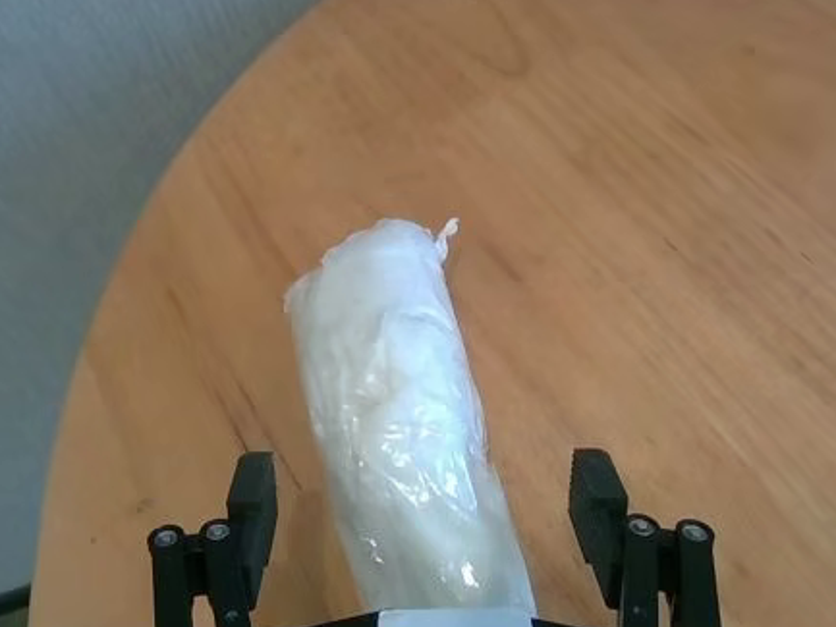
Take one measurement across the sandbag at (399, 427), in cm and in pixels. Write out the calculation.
Actual span ≈ 4.2 cm
Endpoints: (316, 445), (481, 411)
Apparent span = √((481 − 316)² + (445 − 411)²) = 168 px
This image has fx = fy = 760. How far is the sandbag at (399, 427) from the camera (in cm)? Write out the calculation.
Depth = focal length × actual span / apparent span = 760 × 4.2 / 168 = 19.0 cm
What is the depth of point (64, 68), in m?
0.39
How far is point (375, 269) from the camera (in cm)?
21.0
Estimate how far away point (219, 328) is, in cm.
25.8
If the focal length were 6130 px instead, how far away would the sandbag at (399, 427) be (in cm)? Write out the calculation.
Depth = focal length × actual span / apparent span = 6130 × 4.2 / 168 = 153.2 cm
